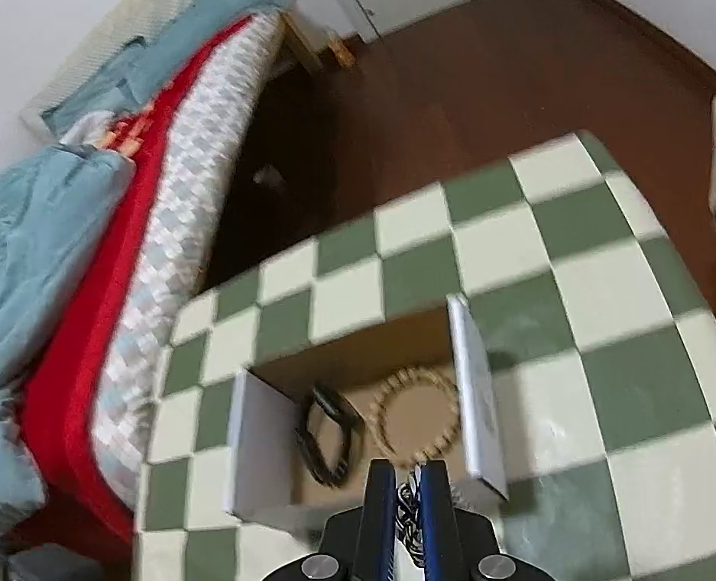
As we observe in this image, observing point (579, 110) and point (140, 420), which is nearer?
point (140, 420)

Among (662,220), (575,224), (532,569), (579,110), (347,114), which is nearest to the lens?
(532,569)

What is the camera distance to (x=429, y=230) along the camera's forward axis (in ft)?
1.485

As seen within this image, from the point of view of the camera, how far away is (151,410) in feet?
1.735

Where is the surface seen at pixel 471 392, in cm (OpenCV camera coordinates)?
(6.4, 5.7, 25.6)

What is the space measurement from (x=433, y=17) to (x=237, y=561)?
7.523 feet

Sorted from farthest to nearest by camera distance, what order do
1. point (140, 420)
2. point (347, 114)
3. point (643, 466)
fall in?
point (347, 114) → point (140, 420) → point (643, 466)

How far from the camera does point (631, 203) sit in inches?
13.86

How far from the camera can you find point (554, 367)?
0.309 metres

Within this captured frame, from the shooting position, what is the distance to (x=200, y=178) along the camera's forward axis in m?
0.897

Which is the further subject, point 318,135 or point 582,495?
point 318,135

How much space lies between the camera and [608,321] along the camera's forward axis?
30.6cm

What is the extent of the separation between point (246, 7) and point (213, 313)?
1596mm

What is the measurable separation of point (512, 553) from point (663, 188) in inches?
36.13

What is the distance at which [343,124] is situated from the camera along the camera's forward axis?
5.511 ft

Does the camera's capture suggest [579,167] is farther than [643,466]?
Yes

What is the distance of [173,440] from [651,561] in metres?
0.468

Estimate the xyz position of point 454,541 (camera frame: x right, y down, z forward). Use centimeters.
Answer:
(1.8, 4.9, 8.1)

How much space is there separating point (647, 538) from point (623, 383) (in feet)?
0.349

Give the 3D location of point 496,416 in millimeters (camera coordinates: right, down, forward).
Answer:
(94, 85, 305)

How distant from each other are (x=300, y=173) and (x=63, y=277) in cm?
99.8

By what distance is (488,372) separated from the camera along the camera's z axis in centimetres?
32.5

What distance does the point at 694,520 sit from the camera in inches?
7.91
